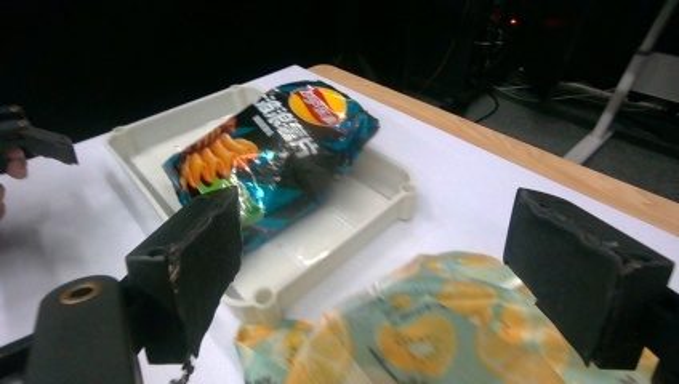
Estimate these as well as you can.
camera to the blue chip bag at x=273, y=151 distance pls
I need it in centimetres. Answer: Its depth is about 30.5 cm.
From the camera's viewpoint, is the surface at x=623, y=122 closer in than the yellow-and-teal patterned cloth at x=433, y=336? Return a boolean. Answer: false
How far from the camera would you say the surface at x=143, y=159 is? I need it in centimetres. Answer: Looks like 43.4 cm.
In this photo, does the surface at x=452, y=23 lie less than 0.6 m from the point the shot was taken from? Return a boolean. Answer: false
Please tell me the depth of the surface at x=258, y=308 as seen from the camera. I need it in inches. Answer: Close to 9.4 in.
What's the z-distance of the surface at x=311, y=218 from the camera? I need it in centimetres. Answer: 35.0 cm.
